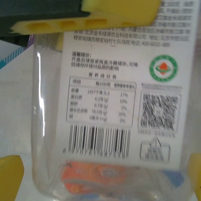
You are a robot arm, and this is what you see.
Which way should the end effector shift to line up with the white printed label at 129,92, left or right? right
